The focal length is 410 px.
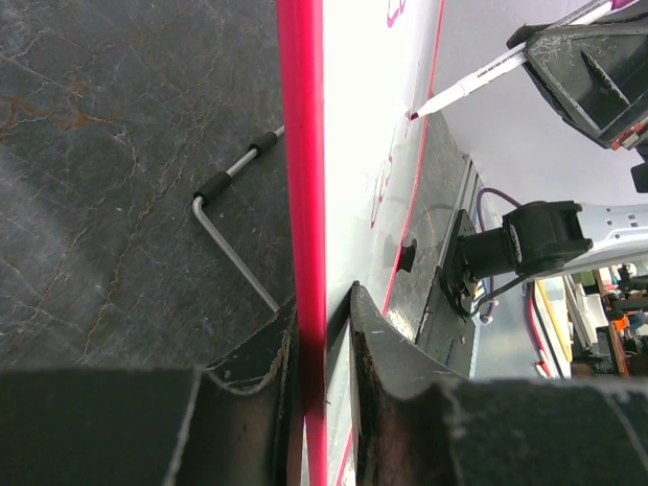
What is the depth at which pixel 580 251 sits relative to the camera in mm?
465

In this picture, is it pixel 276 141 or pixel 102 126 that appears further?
pixel 276 141

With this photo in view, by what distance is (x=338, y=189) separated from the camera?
0.323 feet

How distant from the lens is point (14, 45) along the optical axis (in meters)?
0.179

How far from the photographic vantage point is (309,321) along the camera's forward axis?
97 mm

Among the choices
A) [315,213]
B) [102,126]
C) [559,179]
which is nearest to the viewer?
[315,213]

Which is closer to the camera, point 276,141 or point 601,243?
point 276,141

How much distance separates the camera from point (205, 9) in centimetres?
28.6

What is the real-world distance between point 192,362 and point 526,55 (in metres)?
0.245

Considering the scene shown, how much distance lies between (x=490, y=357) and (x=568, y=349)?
57.4 centimetres

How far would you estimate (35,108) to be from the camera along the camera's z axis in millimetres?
179

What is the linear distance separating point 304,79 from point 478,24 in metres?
0.732

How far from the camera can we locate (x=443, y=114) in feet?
2.481

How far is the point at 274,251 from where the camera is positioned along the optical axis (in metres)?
0.276

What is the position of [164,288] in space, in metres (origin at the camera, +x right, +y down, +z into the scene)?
(-0.079, 0.023, 0.205)

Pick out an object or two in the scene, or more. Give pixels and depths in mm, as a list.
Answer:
- marker (484, 81): 236 mm
- bent metal rod (225, 244): 241 mm

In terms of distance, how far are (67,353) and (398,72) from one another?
17.5 cm

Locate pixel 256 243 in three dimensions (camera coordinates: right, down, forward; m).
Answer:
(-0.043, 0.000, 0.265)
